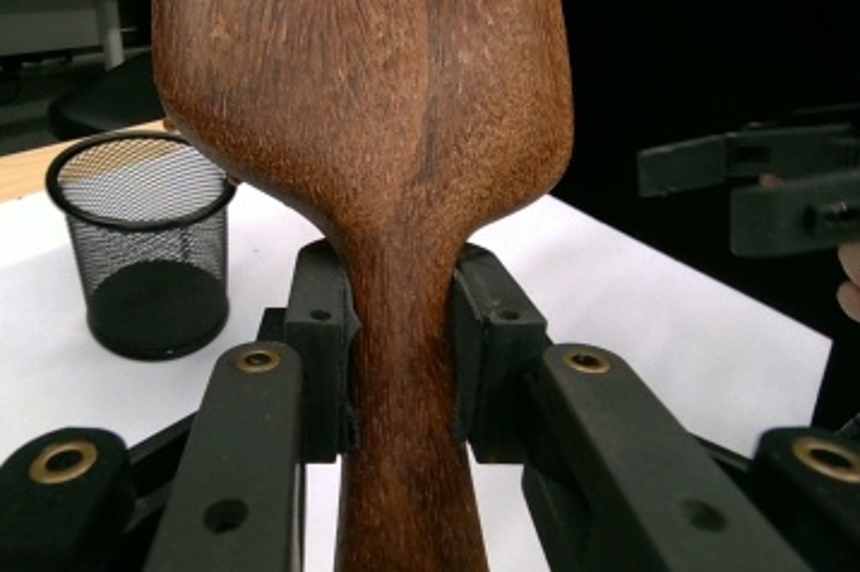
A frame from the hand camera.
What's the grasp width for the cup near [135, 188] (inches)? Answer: 3.0 inches
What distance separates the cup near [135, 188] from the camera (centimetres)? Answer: 28.8 centimetres
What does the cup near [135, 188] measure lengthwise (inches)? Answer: 5.0 inches
